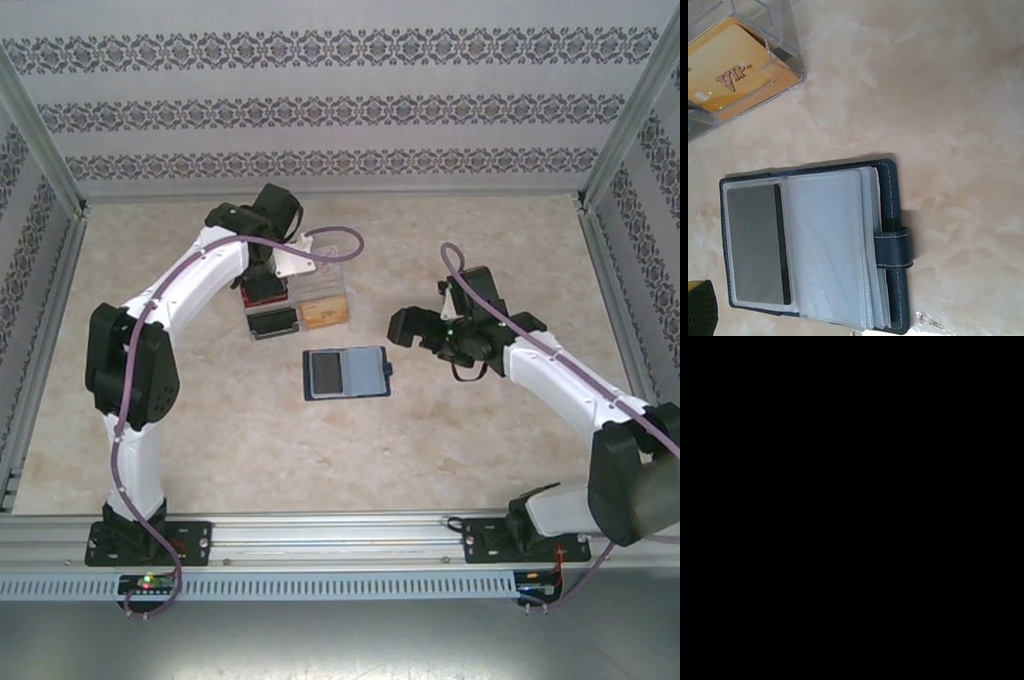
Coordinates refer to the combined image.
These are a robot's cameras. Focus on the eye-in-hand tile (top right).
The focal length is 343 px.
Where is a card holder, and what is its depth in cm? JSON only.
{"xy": [811, 252], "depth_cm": 22.2}
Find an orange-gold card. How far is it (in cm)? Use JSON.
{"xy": [719, 70], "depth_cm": 22.7}
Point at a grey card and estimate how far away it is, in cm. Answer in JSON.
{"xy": [756, 244], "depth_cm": 24.8}
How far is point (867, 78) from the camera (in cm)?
21.4
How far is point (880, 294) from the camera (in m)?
0.197
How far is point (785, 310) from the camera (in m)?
0.239
